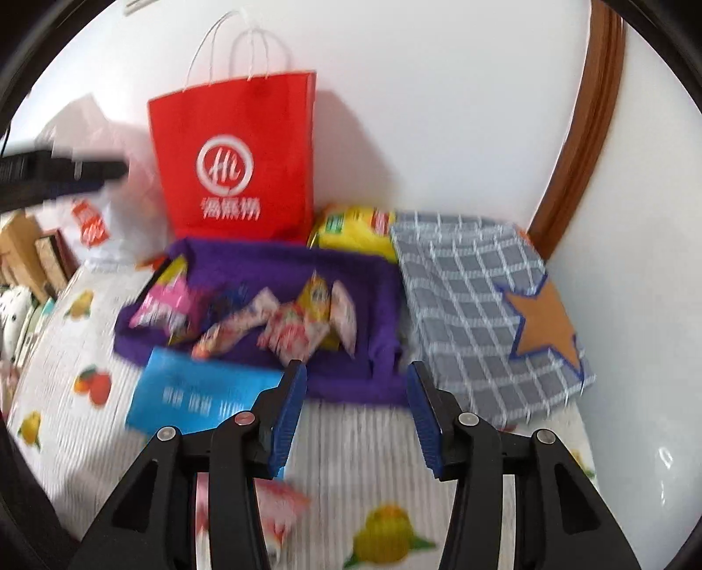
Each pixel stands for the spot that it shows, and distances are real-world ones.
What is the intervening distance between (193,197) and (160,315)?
7.40 inches

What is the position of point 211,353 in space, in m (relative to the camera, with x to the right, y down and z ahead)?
(-0.157, 0.060, 0.259)

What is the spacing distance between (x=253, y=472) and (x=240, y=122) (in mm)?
334

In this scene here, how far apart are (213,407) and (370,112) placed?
423 mm

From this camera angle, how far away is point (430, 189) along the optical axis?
44.1 centimetres

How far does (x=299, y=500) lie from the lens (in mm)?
178

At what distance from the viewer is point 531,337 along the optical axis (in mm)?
310

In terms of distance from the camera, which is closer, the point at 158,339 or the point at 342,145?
the point at 158,339

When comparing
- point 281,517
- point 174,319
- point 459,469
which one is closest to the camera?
point 459,469

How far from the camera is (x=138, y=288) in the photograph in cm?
32.5

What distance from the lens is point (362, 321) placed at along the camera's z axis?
1.076 feet

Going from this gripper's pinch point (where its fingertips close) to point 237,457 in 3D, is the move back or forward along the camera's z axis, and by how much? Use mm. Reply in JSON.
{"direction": "back", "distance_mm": 72}

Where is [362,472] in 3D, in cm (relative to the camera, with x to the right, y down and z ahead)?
(0.5, 15.9, 21.0)

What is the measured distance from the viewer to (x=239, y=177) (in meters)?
0.303

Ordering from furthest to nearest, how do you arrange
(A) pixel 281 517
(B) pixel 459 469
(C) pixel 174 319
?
(C) pixel 174 319 → (A) pixel 281 517 → (B) pixel 459 469

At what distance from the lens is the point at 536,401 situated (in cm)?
24.8

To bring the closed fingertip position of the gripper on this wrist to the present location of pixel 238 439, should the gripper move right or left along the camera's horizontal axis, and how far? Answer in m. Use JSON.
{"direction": "left", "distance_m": 0.035}

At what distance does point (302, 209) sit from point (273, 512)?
0.344 metres

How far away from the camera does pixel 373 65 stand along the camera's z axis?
0.926 feet

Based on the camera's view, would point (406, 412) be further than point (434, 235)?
No

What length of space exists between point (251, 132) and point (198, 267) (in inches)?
8.57

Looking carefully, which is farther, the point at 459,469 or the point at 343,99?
the point at 343,99

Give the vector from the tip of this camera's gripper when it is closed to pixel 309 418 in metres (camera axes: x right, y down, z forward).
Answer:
(-0.047, 0.081, 0.113)

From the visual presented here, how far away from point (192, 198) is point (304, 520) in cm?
41.7

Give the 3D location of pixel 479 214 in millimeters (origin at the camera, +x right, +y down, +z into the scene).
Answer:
(242, -164, 474)

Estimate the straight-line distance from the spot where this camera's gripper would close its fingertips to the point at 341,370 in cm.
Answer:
15.7

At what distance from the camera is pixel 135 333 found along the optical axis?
0.785 ft
